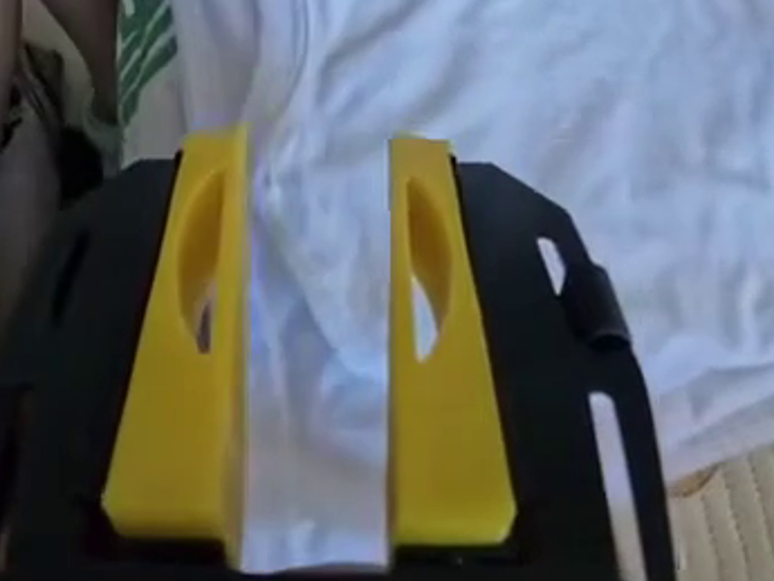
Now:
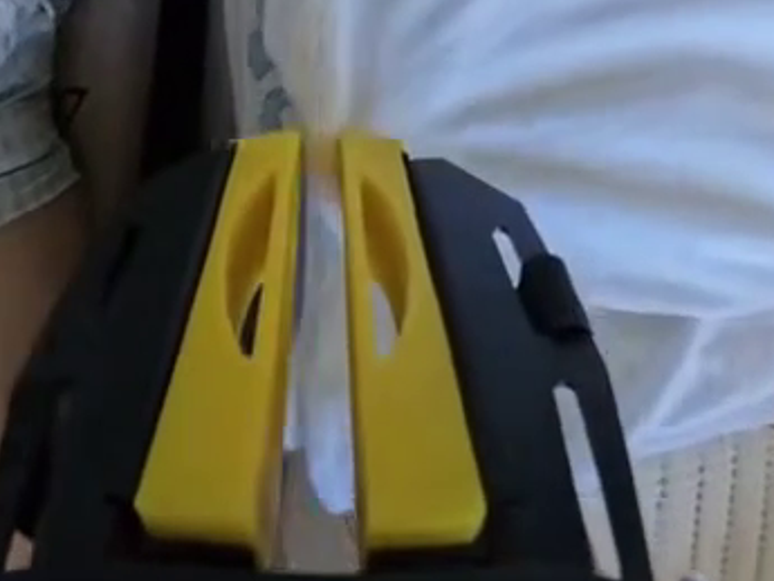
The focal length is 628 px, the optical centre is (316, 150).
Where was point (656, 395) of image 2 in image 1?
hidden
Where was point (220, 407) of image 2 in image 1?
moved
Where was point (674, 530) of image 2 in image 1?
out of view
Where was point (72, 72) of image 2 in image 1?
out of view
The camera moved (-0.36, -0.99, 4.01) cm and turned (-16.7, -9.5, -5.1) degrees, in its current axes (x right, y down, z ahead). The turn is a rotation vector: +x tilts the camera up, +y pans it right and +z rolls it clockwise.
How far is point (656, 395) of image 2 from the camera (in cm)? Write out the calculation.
In image 1: hidden, so can't triangulate
Depth ≈ 16.5 cm
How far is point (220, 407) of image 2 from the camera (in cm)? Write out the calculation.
In image 1: it moved, so can't triangulate
Depth ≈ 7.0 cm
